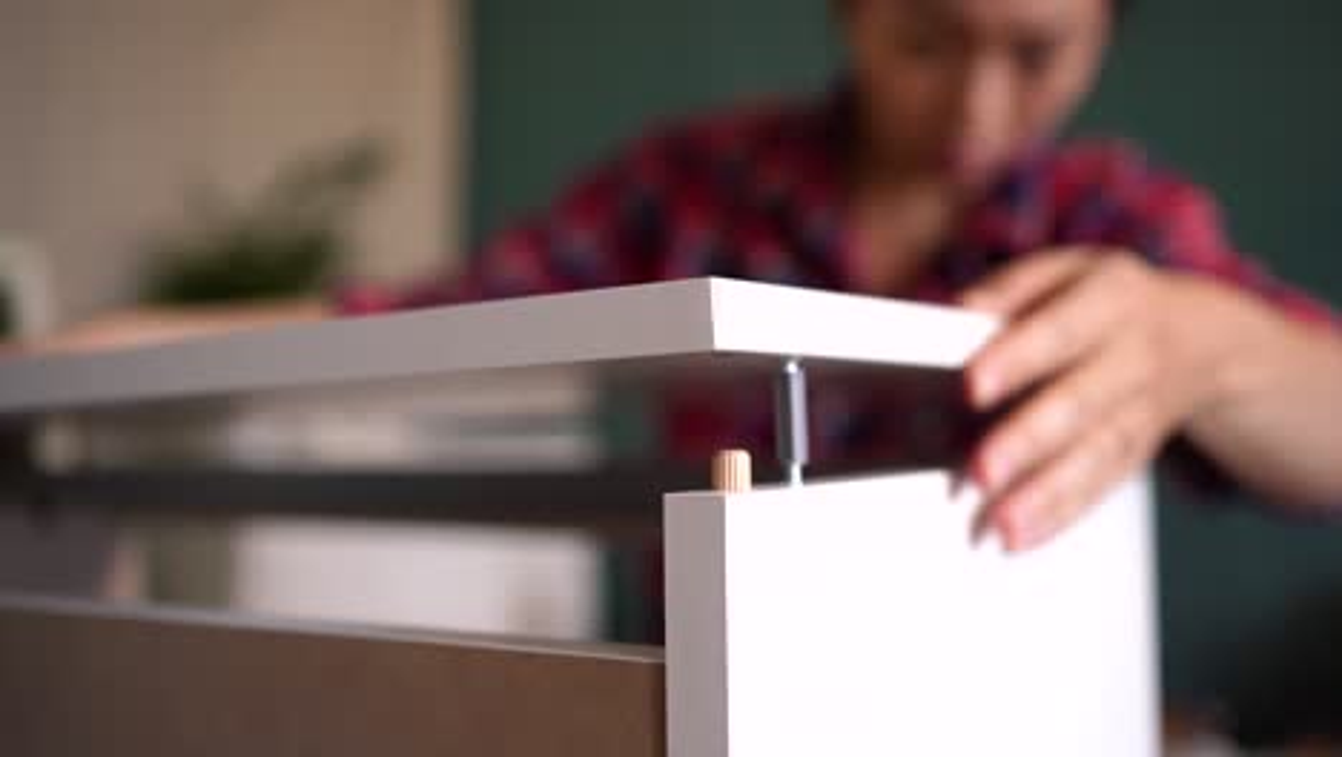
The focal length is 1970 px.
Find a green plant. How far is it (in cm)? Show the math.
Location: (265, 233)
Opposite edges: (144, 296), (385, 162)
Apparent span = √((385 - 144)² + (296 - 162)²) = 276 px
Physical span ≈ 29.7 cm
Depth = focal length · physical span / apparent span = 1970 · 29.7 / 276 = 212.0 cm
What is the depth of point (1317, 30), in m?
1.73
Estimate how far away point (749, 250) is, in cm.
109.4
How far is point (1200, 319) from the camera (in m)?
0.79
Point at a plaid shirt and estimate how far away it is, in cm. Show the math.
Location: (804, 239)
Opposite edges: (339, 299), (1320, 308)
Apparent span = √((1320 - 339)² + (308 - 299)²) = 981 px
Physical span ≈ 54.3 cm
Depth = focal length · physical span / apparent span = 1970 · 54.3 / 981 = 109.0 cm
